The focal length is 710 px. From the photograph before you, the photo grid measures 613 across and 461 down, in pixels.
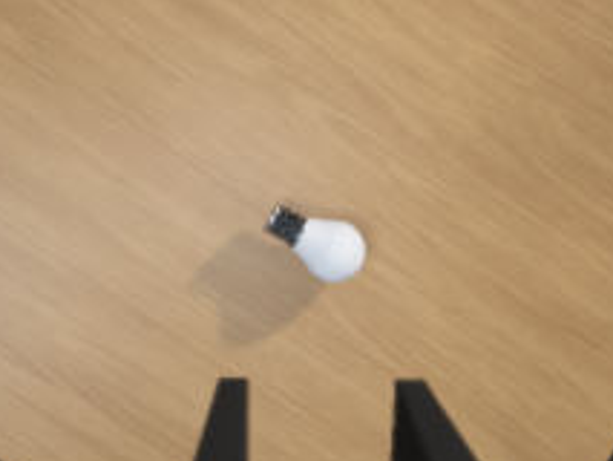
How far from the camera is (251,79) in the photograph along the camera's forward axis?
35.4 centimetres

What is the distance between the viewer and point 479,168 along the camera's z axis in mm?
373

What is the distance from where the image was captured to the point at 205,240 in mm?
359

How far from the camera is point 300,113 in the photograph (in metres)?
0.359

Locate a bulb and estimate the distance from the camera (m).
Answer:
(318, 243), 0.340 m

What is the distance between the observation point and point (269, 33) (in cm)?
35.2
